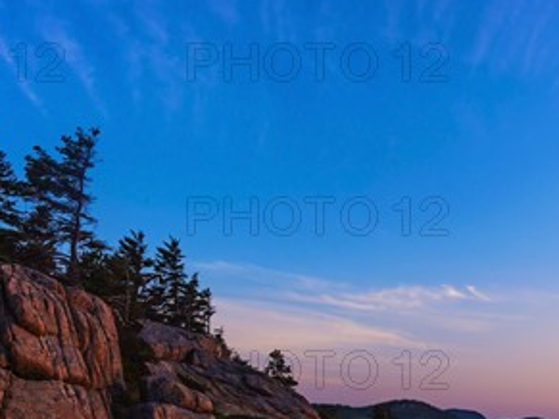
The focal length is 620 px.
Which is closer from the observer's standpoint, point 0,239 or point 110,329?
point 110,329

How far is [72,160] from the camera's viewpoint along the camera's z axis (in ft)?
194

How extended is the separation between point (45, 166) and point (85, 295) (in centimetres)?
2816

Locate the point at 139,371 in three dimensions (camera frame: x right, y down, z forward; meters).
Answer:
(-7.36, 8.79, 33.93)

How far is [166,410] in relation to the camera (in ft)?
96.9

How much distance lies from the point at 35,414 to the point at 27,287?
7184 millimetres

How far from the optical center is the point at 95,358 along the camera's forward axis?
3125 centimetres

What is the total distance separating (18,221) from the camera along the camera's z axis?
206 ft

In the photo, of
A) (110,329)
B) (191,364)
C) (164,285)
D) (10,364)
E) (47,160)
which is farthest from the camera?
(164,285)

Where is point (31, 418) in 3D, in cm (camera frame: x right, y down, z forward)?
(-973, 841, 2574)

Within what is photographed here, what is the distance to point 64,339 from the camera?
30.6 metres

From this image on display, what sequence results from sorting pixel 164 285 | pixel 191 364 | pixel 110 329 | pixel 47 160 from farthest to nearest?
pixel 164 285
pixel 47 160
pixel 191 364
pixel 110 329

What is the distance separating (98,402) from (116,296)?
100ft

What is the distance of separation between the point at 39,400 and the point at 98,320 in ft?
22.7

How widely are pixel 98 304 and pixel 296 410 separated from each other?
1452 cm

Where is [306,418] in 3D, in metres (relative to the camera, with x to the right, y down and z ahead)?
(1.78, 13.66, 39.45)

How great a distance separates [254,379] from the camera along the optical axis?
4224cm

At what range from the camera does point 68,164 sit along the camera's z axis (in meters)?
59.0

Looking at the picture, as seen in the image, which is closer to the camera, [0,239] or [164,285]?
[0,239]

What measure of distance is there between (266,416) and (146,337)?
9.32 metres

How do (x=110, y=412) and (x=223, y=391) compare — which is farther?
(x=223, y=391)

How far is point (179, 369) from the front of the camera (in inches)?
1456

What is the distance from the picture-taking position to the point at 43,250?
57.3m
